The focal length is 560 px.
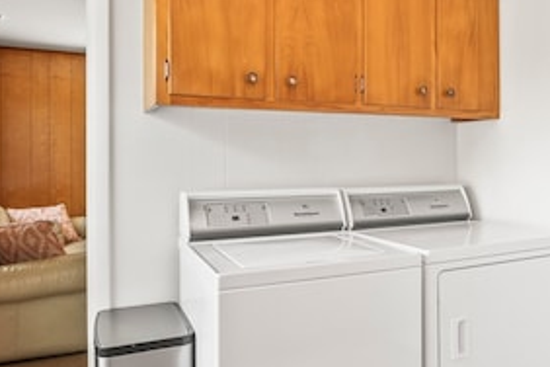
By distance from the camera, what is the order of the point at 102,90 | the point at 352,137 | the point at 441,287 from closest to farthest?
the point at 441,287 < the point at 102,90 < the point at 352,137

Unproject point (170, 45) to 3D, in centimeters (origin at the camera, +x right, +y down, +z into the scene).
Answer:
(-34, -47, 197)

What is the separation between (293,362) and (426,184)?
135cm

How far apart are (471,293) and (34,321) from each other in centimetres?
277

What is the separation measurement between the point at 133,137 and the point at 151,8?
0.48m

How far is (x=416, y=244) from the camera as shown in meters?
1.94

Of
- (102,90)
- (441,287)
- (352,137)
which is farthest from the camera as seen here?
(352,137)

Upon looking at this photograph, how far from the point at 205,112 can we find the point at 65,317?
202cm

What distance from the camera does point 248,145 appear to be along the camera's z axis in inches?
94.1

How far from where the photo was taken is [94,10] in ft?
7.05

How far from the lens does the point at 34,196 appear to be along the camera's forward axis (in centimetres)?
670

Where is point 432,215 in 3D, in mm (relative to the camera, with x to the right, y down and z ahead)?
(732, 146, 2519)

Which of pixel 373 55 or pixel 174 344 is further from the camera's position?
pixel 373 55

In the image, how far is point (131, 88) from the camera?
7.29ft

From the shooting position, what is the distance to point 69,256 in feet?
12.4

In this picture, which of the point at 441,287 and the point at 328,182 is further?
the point at 328,182

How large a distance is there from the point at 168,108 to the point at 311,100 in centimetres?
56

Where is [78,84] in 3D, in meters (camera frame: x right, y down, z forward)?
(-2.18, -1.15, 6.87)

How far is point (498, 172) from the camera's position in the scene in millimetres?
2496

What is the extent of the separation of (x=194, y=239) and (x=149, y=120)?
0.49 metres

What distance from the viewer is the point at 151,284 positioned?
7.42 ft

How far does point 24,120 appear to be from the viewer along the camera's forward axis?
6.67 metres

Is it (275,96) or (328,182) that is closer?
(275,96)
